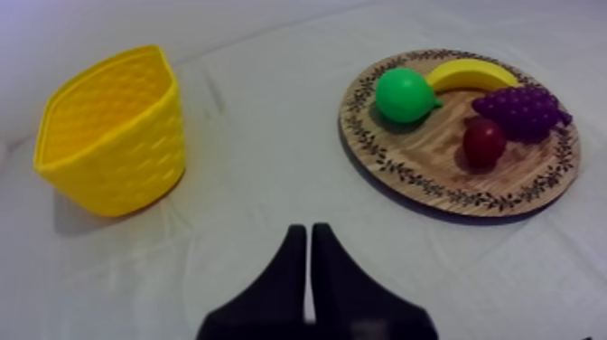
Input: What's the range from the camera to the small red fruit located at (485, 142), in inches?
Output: 13.0 inches
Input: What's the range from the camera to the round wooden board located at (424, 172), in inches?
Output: 14.2 inches
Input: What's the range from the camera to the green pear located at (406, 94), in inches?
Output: 15.3 inches
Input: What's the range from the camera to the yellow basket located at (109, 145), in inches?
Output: 12.1 inches
